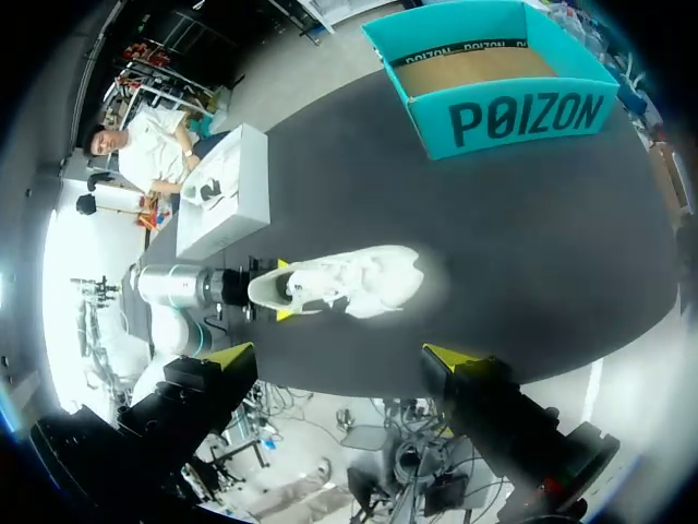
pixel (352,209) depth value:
42.1 cm
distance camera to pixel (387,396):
36.1 cm
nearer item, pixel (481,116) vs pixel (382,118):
pixel (481,116)
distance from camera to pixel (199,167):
61.6 cm
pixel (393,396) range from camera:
35.6 cm
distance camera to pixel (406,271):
30.8 cm
